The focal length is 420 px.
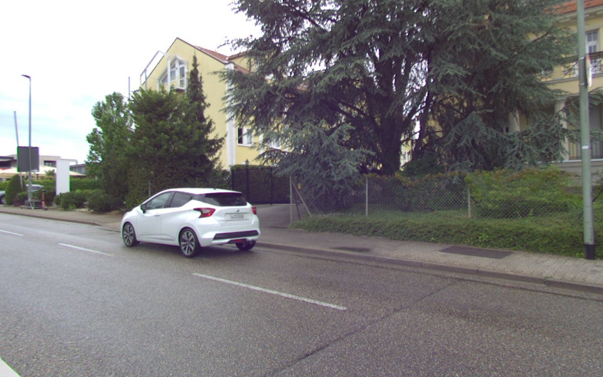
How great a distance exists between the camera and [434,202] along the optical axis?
12.6 metres

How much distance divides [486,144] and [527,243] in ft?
15.8

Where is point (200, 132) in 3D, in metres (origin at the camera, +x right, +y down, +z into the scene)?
(-4.93, -2.67, 20.20)

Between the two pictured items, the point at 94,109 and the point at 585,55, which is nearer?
the point at 585,55

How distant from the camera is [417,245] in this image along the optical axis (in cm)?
960

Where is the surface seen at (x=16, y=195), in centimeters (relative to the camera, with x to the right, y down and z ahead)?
(-1963, 45, 2844)

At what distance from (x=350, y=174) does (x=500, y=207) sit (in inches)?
176

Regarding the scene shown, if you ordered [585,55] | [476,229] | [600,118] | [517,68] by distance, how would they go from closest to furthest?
1. [585,55]
2. [476,229]
3. [517,68]
4. [600,118]

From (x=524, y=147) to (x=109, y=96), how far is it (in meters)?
44.5

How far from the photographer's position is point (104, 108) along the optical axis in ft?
151

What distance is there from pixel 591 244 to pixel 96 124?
46.7 metres

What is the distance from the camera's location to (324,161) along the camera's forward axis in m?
12.6

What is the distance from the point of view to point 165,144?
721 inches

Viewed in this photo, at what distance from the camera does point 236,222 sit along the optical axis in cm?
787

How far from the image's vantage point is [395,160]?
16.2 meters

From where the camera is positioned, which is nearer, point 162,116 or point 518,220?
point 518,220

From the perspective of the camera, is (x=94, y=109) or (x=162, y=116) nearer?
(x=162, y=116)

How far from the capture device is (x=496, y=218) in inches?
406

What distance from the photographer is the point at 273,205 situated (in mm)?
8482

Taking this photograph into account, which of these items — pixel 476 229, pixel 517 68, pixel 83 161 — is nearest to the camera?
pixel 476 229

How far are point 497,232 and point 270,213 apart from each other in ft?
16.0

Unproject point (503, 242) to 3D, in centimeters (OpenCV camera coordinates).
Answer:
(426, 110, 895)

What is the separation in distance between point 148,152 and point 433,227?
12813 millimetres
